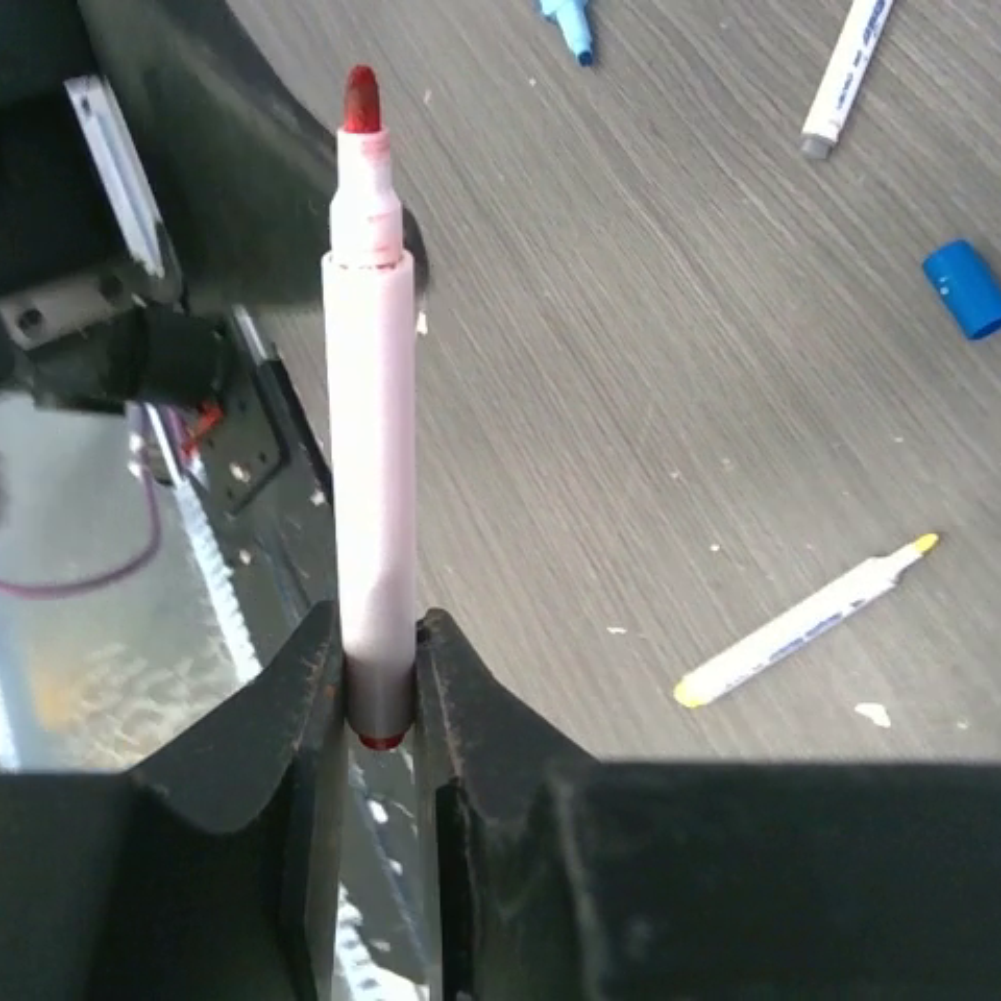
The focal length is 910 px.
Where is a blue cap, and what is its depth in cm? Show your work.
Pixel: (956, 270)
Endpoints: (941, 247), (995, 331)
Span in pixels = √((995 - 941)² + (331 - 247)²) = 100 px
Actual span ≈ 3.3 cm
Distance = focal length · actual span / span in pixels = 910 · 3.3 / 100 = 30.0 cm
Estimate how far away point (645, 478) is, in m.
0.38
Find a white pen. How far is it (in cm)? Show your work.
Pixel: (801, 624)
Endpoints: (680, 702), (936, 537)
Span in pixels = √((936 - 680)² + (702 - 537)²) = 305 px
Actual span ≈ 11.2 cm
Distance = focal length · actual span / span in pixels = 910 · 11.2 / 305 = 33.4 cm
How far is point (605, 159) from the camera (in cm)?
39.9
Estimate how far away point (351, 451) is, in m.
0.10
